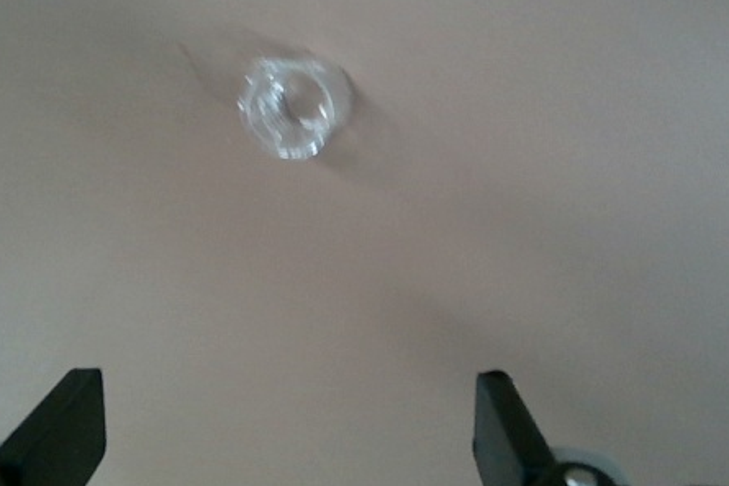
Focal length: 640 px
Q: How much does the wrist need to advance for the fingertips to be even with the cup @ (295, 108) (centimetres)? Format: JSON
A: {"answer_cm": 22.3}
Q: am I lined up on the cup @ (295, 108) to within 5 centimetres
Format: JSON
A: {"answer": false}
